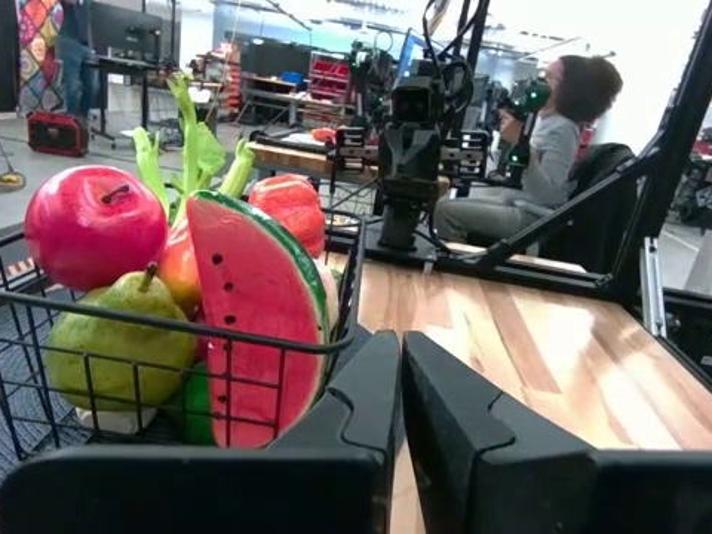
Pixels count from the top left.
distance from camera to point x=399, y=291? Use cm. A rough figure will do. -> Around 66 cm.
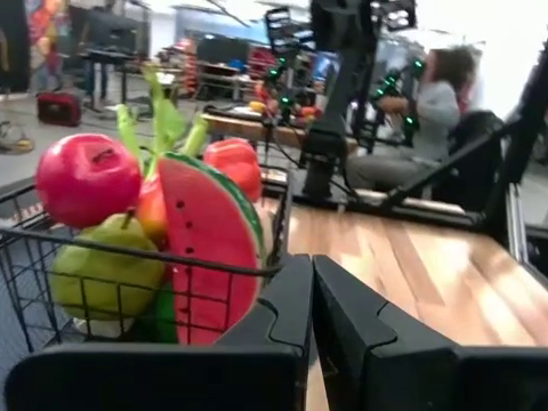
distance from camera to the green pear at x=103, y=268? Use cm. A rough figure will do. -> Around 27 cm.
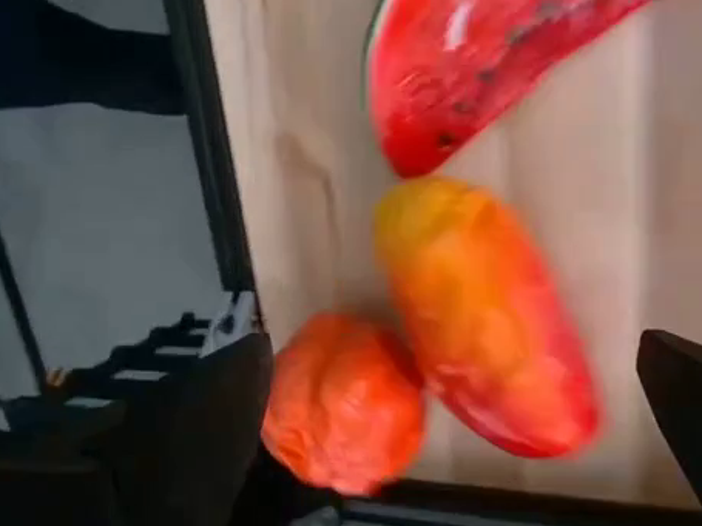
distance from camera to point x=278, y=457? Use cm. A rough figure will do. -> Around 22 cm.
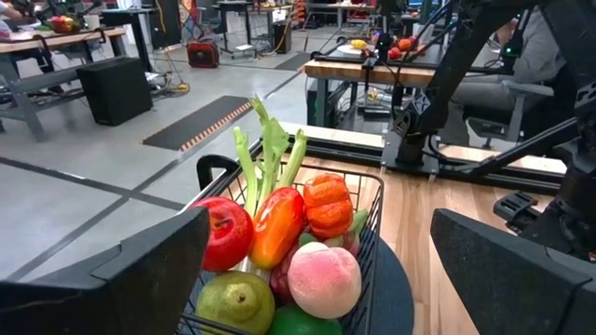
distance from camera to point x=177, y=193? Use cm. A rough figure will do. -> Around 217 cm.
